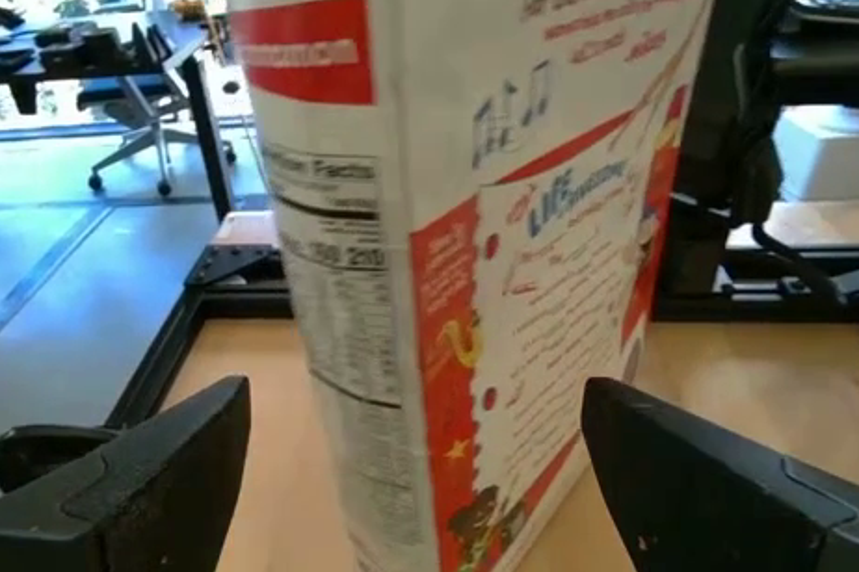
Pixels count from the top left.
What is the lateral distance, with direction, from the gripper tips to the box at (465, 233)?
right by 1.8 cm
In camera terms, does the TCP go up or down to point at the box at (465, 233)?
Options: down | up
up
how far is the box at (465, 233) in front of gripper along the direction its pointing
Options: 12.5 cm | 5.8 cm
5.8 cm
